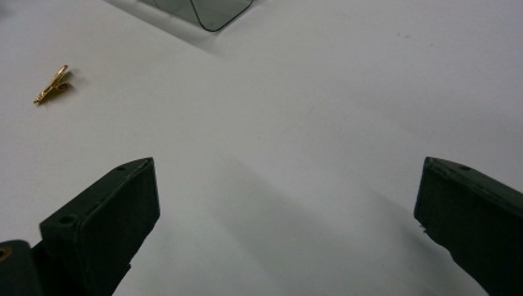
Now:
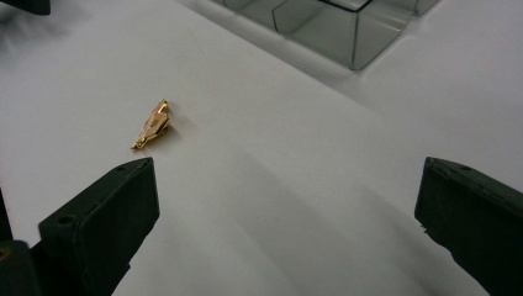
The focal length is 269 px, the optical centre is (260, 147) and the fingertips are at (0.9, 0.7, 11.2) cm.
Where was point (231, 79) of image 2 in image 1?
[124, 48]
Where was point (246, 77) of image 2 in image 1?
[135, 45]
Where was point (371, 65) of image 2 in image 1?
[226, 28]
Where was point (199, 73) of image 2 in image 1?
[100, 46]
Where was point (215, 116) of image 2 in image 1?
[106, 74]
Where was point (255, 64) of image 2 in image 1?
[144, 36]
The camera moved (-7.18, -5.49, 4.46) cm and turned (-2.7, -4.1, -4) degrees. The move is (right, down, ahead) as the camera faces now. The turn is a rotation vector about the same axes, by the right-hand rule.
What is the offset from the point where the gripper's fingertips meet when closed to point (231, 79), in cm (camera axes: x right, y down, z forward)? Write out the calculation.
Same point in image 1: (124, 48)
Lens distortion: small
Without the rotation = (124, 48) rotated by (2.7, 4.1, 4) degrees = (153, 28)
Disparity in x = 153 − 231 = -78 px
Pixels from centre = 153 − 260 = -107 px
Depth = (focal length × move right − pixels from centre × move ahead) ÷ disparity = (269 × (-7.18) − (-107) × 4.46) ÷ (-78) = (-1931.42 − (-477.22)) ÷ (-78) = -1454.2 ÷ (-78) = 18.6 cm
Right of the camera = (x − centre x) × depth ÷ focal length = (231 − 260) × 18.6 ÷ 269 = -2.0 cm
Down from the camera = (y − centre y) × depth ÷ focal length = (79 − 147) × 18.6 ÷ 269 = -4.7 cm
From the fingertips = (right, down, depth) − fingertips = (-2.0, -4.7, 18.6) − (0.9, 0.7, 11.2) = (-2.9, -5.4, 7.4) cm
Between the fingers? no
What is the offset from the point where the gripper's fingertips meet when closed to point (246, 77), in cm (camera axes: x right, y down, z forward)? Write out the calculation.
Same point in image 1: (135, 45)
Lens distortion: small
Without the rotation = (135, 45) rotated by (2.7, 4.1, 4) degrees = (163, 26)
Disparity in x = 163 − 246 = -83 px
Pixels from centre = 163 − 260 = -97 px
Depth = (focal length × move right − pixels from centre × move ahead) ÷ disparity = (269 × (-7.18) − (-97) × 4.46) ÷ (-83) = (-1931.42 − (-432.62)) ÷ (-83) = -1498.8 ÷ (-83) = 18.1 cm
Right of the camera = (x − centre x) × depth ÷ focal length = (246 − 260) × 18.1 ÷ 269 = -0.9 cm
Down from the camera = (y − centre y) × depth ÷ focal length = (77 − 147) × 18.1 ÷ 269 = -4.7 cm
From the fingertips = (right, down, depth) − fingertips = (-0.9, -4.7, 18.1) − (0.9, 0.7, 11.2) = (-1.8, -5.4, 6.9) cm
Between the fingers? no
